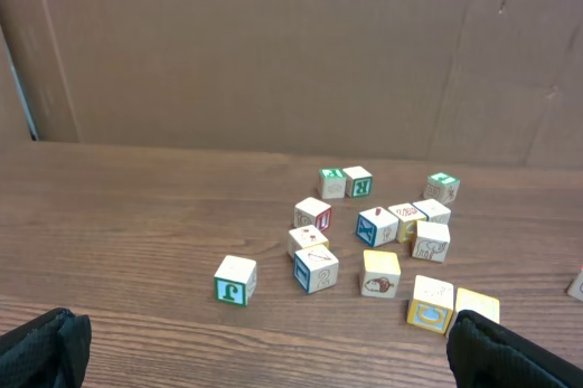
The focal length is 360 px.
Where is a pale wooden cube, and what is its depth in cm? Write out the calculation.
Position in the image: (235, 275)
Edge pixels: (230, 302), (240, 257)
Apparent size = √((240 − 230)² + (302 − 257)²) = 46 px
Actual size ≈ 4.0 cm
Distance from the camera = focal length × actual size / apparent size = 360 × 4.0 / 46 = 31.3 cm
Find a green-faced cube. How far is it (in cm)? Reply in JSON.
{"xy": [444, 183], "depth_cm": 45.6}
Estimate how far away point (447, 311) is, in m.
0.282
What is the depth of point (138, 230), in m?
0.428
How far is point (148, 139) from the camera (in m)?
0.700
